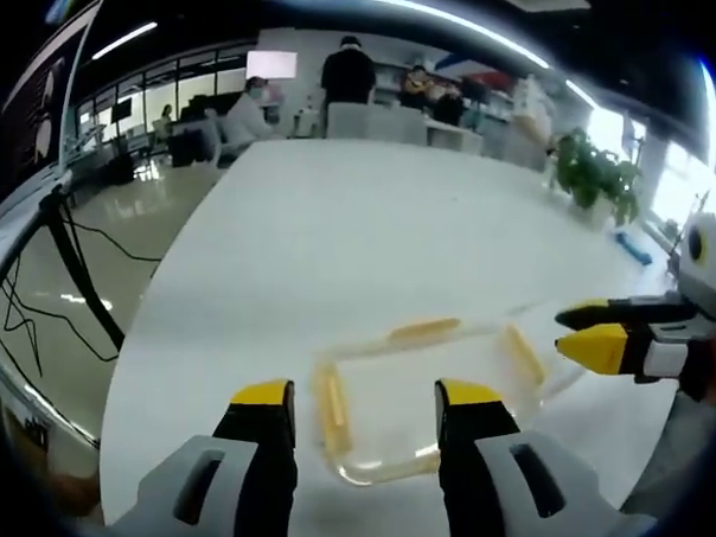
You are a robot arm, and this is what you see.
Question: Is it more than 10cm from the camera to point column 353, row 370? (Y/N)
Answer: Y

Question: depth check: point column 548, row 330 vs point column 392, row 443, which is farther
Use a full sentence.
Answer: When point column 548, row 330 and point column 392, row 443 are compared by camera distance, the farther is point column 548, row 330.

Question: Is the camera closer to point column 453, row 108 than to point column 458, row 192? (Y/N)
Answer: N

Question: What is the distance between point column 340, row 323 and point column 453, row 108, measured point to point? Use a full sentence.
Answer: A string stretched from point column 340, row 323 to point column 453, row 108 would measure 421.8cm.

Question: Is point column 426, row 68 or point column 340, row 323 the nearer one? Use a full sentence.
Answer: Of the two, point column 426, row 68 and point column 340, row 323, the one nearest the camera is point column 340, row 323.

